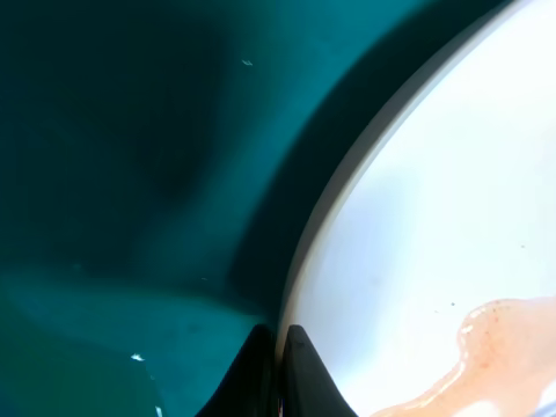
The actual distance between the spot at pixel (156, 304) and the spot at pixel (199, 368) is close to 27 mm.
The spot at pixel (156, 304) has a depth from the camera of 96 mm.
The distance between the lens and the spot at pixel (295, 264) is 105 mm.
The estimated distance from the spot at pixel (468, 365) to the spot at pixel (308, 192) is 90 mm.
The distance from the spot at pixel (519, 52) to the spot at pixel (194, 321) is 110 mm.
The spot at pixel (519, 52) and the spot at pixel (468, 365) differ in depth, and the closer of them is the spot at pixel (519, 52).
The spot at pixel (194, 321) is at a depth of 101 mm.
